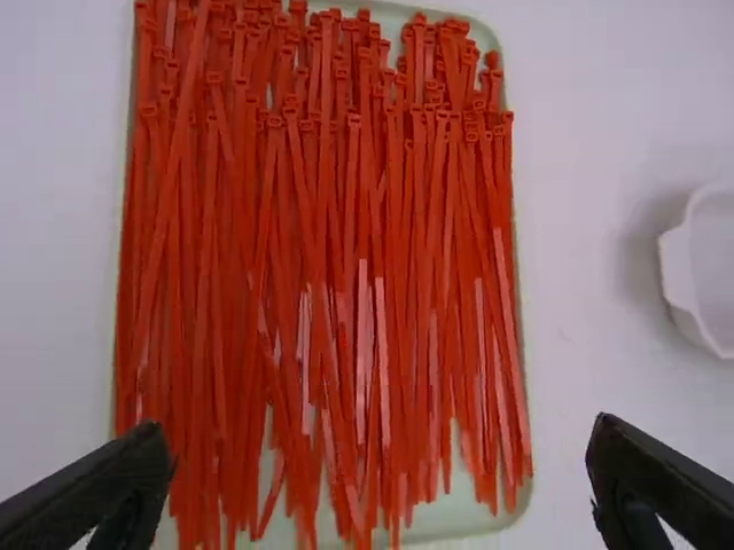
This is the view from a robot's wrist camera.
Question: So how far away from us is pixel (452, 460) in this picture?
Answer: From where the picture was taken, pixel (452, 460) is about 29.9 centimetres away.

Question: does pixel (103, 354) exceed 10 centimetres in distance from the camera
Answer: Yes.

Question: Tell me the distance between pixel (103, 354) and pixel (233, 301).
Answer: The segment joining pixel (103, 354) and pixel (233, 301) has a length of 7.7 centimetres.

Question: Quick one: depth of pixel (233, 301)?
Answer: In this image, the depth of pixel (233, 301) is roughly 27.2 centimetres.

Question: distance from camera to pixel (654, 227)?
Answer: The depth of pixel (654, 227) is 37.4 centimetres.

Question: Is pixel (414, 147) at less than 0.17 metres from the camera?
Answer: No.

